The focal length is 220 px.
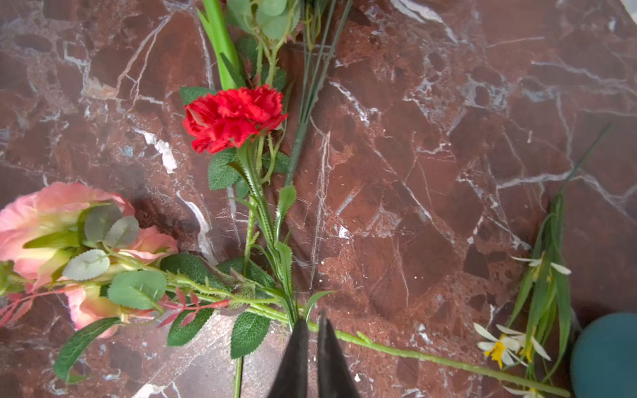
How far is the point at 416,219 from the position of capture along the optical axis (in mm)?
215

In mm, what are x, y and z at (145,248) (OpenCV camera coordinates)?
(-133, 36, 180)

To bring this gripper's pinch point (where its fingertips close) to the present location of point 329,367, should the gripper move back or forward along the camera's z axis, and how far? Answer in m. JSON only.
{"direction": "back", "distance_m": 0.028}

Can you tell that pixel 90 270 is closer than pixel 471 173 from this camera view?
Yes

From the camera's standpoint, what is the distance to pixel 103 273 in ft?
0.548

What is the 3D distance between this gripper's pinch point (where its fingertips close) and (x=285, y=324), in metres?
0.128

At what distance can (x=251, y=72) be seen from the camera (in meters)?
0.207

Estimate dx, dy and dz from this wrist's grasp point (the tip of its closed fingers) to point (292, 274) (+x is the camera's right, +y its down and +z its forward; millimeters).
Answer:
(-18, 14, 115)

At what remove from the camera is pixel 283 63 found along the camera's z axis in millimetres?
221

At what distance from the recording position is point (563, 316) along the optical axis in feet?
0.635

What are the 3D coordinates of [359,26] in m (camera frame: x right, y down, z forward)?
(0.049, -0.165, 0.227)

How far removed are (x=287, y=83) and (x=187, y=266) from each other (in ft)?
0.602

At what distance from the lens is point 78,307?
0.161 meters

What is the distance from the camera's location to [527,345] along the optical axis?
0.178m

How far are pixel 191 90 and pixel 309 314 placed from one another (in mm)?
216

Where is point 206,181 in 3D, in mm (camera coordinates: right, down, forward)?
(-101, -17, 215)

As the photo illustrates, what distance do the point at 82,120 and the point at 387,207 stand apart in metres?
0.309

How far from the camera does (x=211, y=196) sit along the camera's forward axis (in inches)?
8.45

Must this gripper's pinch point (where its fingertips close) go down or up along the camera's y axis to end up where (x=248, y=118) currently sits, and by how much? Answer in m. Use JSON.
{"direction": "up", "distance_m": 0.098}

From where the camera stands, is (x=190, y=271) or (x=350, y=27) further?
(x=350, y=27)

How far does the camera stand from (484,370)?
0.206 metres

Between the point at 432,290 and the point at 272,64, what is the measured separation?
24.0 centimetres

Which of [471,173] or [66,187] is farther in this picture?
[471,173]

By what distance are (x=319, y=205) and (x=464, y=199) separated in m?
0.141

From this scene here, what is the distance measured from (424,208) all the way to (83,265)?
28.5 centimetres
